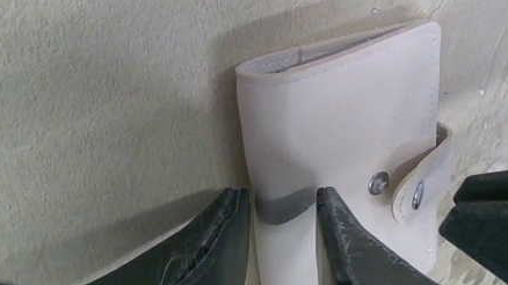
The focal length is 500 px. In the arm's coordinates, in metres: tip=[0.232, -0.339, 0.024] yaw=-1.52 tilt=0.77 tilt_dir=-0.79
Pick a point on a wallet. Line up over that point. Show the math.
Wallet: at (342, 130)
Spot straight below the gripper: (281, 198)
Error right in the image ≈ 0.017 m
Error up in the image ≈ 0.020 m
Image right, in the arm's axes = (cos(yaw), sin(yaw)) = (cos(-1.52), sin(-1.52)) = (0.051, -0.999)
Image up, in the arm's axes = (-sin(yaw), cos(yaw)) = (0.999, 0.051)
Move = error right * image right + error up * image up = 0.017 * (0.051, -0.999) + 0.020 * (0.999, 0.051) = (0.021, -0.016) m
Target = tip + move = (0.232, -0.339) + (0.021, -0.016) = (0.253, -0.355) m
Length of the move = sqrt(0.021^2 + (-0.016)^2) = 0.026 m
Lined up to begin with (within 0.02 m)? 0.026 >= 0.02, so no
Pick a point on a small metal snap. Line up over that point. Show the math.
Small metal snap: at (381, 180)
Spot straight below the gripper: (281, 198)
Error right in the image ≈ 0.035 m
Error up in the image ≈ -0.002 m
Image right, in the arm's axes = (cos(yaw), sin(yaw)) = (cos(-1.52), sin(-1.52)) = (0.051, -0.999)
Image up, in the arm's axes = (-sin(yaw), cos(yaw)) = (0.999, 0.051)
Move = error right * image right + error up * image up = 0.035 * (0.051, -0.999) + (-0.002) * (0.999, 0.051) = (0.000, -0.035) m
Target = tip + move = (0.232, -0.339) + (0.000, -0.035) = (0.232, -0.374) m
Length of the move = sqrt(0.000^2 + (-0.035)^2) = 0.035 m
Lined up to begin with (within 0.02 m)? 0.035 >= 0.02, so no
